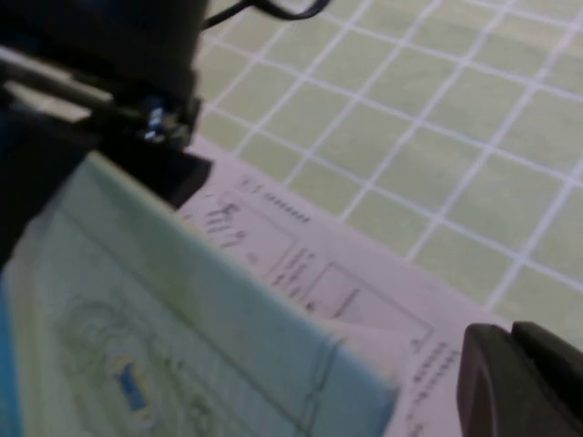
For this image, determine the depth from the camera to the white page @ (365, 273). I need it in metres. I'd estimate 0.292 metres.
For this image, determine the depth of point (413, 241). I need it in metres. I'd estimate 0.297 metres.
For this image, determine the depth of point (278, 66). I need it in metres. I'd estimate 0.421 metres.
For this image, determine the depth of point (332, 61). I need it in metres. I'd estimate 0.406 metres.
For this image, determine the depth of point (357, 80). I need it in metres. I'd estimate 0.386 metres.
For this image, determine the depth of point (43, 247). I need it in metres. I'd estimate 0.150 metres.
